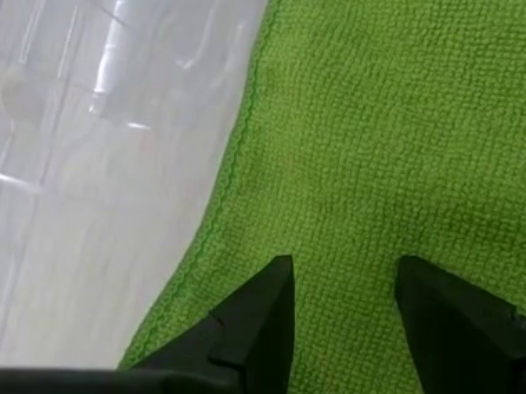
<question>how far the lime-green soft towel near (486, 118) from gripper fingers
Tell me briefly.</question>
<answer>The distance from the fingertips to the lime-green soft towel near (486, 118) is 5.4 centimetres.</answer>
